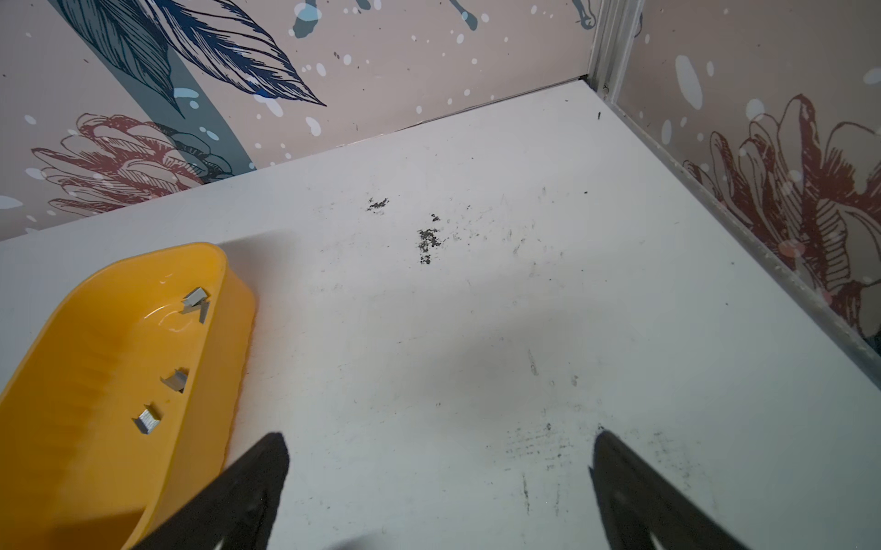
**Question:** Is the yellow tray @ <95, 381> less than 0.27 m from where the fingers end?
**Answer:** No

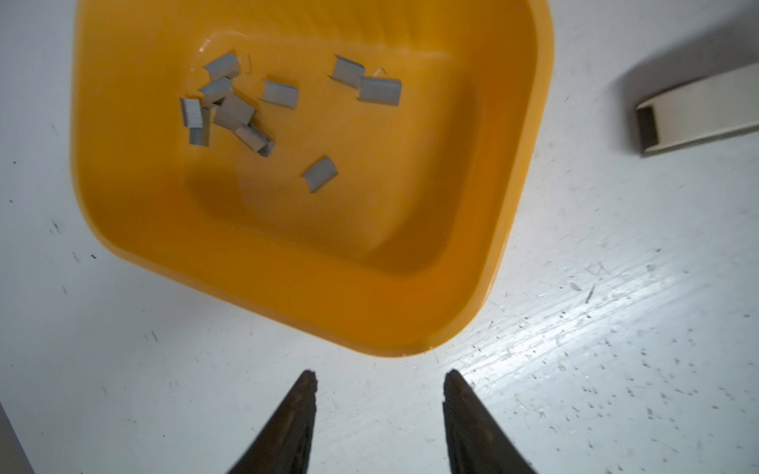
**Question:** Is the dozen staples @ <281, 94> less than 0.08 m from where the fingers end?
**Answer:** No

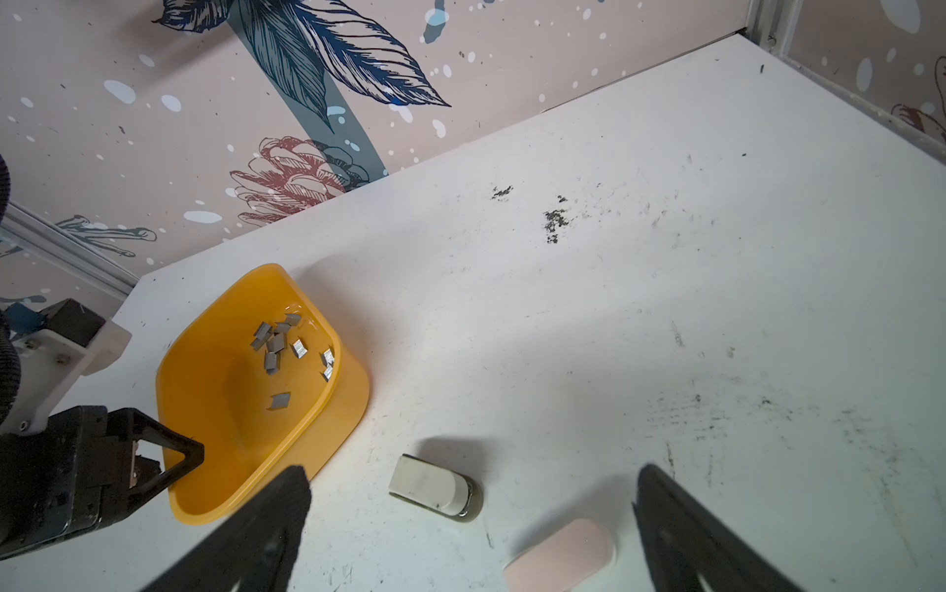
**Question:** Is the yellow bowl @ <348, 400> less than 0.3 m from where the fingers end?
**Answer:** Yes

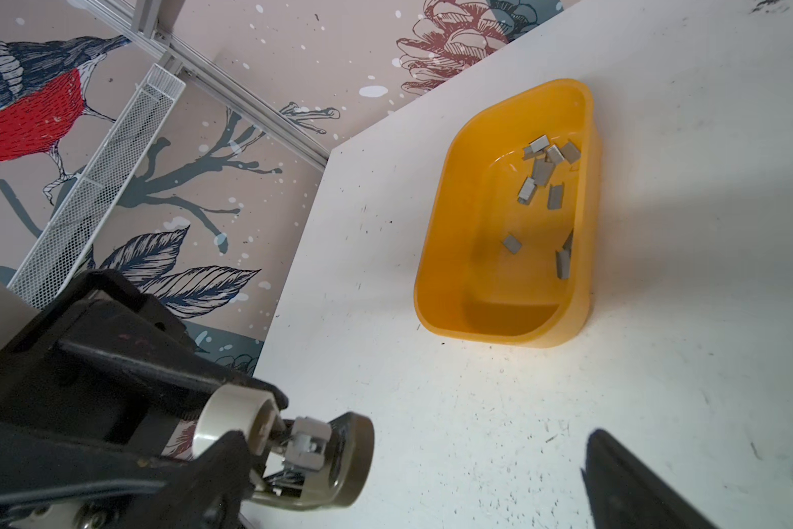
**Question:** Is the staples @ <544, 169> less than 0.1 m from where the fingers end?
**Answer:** No

